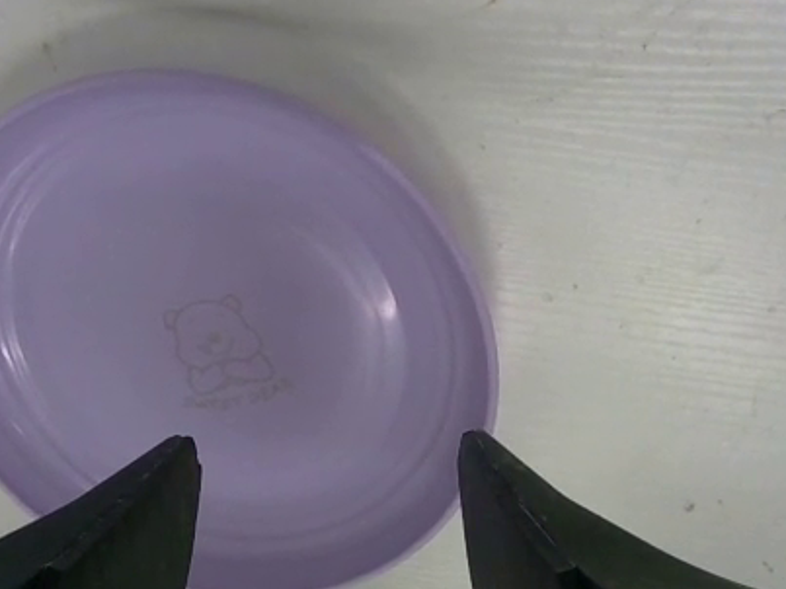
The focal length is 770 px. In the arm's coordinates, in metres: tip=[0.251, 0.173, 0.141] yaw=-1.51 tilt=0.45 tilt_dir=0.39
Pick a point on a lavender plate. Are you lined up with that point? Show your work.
Lavender plate: pixel (203, 334)
Where the gripper would land: (393, 257)
Gap right in the image ≈ -0.067 m
Gap up in the image ≈ -0.032 m
Image right, in the arm's axes = (cos(yaw), sin(yaw)) = (cos(-1.51), sin(-1.51)) = (0.061, -0.998)
Image up, in the arm's axes = (-sin(yaw), cos(yaw)) = (0.998, 0.061)
Move = gap right × image right + gap up × image up = -0.067 × (0.061, -0.998) + (-0.032) × (0.998, 0.061) = (-0.036, 0.065) m
Goal = tip + move = (0.251, 0.173) + (-0.036, 0.065) = (0.215, 0.238) m
Length of the move = √((-0.036)² + 0.065²) = 0.074 m
Lined up (within 0.02 m)? 0.074 ≥ 0.02, so no
